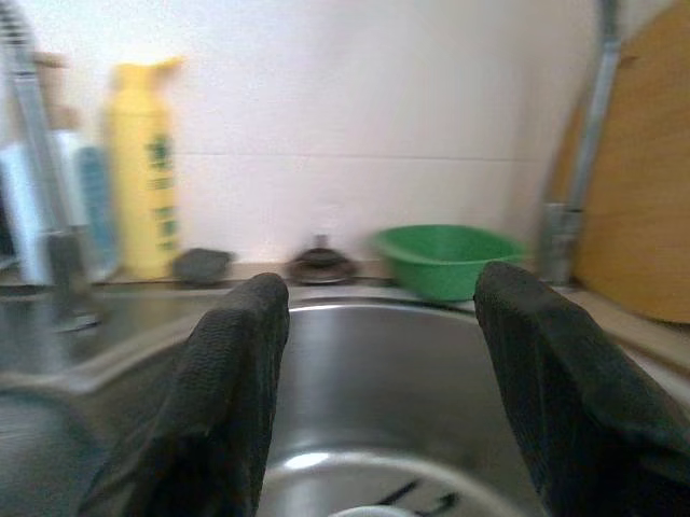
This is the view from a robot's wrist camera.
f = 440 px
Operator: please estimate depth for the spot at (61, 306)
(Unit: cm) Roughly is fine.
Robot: about 32 centimetres
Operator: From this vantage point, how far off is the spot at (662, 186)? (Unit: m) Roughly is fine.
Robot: about 0.36 metres
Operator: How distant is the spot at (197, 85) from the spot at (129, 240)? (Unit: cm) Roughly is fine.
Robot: about 16 centimetres
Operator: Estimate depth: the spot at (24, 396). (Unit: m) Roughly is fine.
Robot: about 0.24 metres
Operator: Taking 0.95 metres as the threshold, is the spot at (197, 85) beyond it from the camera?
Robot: no
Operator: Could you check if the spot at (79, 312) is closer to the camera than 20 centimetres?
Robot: no
